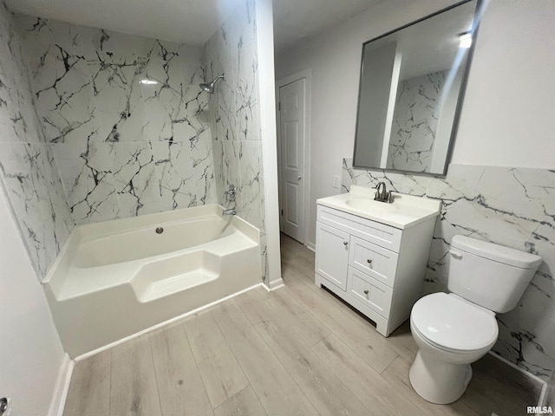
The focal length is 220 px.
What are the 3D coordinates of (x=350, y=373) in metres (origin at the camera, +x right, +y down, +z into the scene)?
(0.43, 0.98, 1.29)

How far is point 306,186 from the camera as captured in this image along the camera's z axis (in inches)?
105

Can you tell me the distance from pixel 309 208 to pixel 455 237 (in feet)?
5.11

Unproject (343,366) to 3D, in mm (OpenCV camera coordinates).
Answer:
(405, 965, 1334)

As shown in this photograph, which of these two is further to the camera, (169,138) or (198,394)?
(169,138)

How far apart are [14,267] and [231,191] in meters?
1.55

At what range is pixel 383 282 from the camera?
4.78 feet

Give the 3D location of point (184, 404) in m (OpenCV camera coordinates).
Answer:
(-0.50, 1.05, 1.17)

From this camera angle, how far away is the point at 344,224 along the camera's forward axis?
64.8 inches

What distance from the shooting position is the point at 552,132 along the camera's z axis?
3.47ft

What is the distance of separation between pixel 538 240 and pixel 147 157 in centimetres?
311

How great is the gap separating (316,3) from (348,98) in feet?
2.39

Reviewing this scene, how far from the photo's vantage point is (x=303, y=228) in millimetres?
2848

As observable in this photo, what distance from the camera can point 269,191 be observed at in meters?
1.82

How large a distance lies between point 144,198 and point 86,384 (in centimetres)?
166

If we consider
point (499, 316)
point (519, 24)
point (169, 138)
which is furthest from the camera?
point (169, 138)

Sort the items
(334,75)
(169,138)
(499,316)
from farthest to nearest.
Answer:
1. (169,138)
2. (334,75)
3. (499,316)

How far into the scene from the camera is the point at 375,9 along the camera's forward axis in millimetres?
1640

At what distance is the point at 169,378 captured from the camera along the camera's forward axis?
130 cm

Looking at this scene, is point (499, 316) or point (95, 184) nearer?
point (499, 316)

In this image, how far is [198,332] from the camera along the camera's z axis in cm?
160

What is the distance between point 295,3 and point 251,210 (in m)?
1.64

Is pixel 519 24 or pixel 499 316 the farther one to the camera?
pixel 499 316
